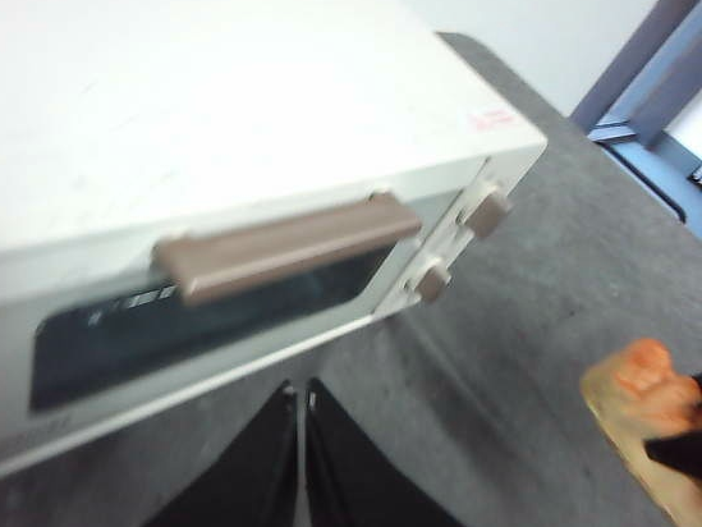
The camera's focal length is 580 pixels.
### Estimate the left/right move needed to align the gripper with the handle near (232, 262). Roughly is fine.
left 3 centimetres

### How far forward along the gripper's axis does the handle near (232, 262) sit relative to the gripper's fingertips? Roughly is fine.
10 centimetres

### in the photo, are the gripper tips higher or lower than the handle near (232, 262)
lower

